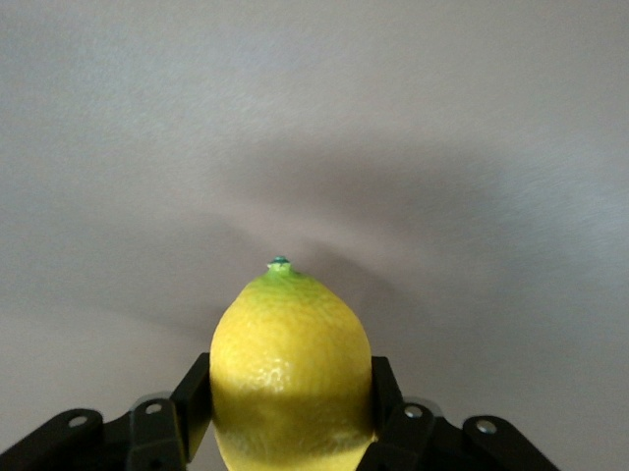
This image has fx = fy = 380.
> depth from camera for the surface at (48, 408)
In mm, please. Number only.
213
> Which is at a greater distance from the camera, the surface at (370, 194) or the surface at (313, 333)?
surface at (370, 194)
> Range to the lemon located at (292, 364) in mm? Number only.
114
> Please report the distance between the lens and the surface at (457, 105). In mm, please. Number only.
169
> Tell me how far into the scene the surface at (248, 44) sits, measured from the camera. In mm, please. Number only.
164
